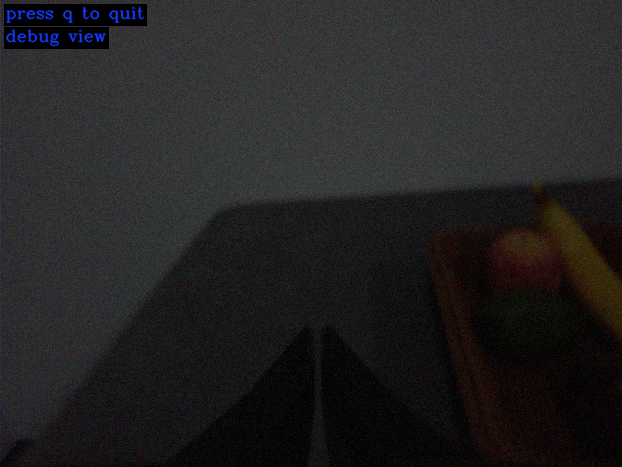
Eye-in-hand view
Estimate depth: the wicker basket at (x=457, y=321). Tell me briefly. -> The camera is 37.4 centimeters from the wicker basket at (x=457, y=321).
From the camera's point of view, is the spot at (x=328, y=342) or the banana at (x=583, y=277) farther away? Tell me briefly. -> The banana at (x=583, y=277) is farther.
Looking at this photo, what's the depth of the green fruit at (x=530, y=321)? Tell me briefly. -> Its depth is about 36.4 centimeters.
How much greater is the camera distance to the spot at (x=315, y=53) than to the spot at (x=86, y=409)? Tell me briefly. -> About 30.3 centimeters further away.
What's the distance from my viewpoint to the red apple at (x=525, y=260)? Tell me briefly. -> Around 41.5 centimeters.
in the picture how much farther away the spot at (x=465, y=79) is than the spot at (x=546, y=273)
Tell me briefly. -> It's 31.5 centimeters farther away.
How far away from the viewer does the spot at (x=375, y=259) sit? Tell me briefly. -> Somewhere near 62.0 centimeters.
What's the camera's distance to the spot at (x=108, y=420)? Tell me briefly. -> 40.7 centimeters from the camera.
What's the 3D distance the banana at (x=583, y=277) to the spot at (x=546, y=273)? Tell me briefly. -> approx 3.0 centimeters
